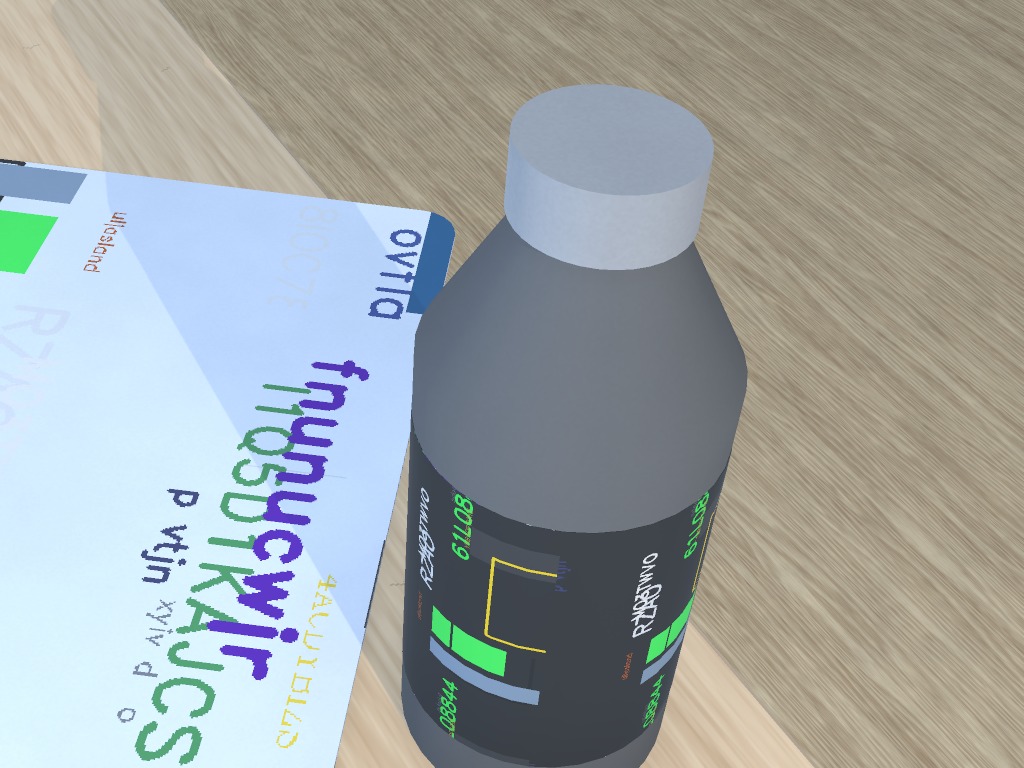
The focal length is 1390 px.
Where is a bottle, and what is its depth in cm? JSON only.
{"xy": [568, 445], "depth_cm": 21.0}
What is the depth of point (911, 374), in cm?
176.4
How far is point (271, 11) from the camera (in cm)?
234.0
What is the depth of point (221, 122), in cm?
45.1
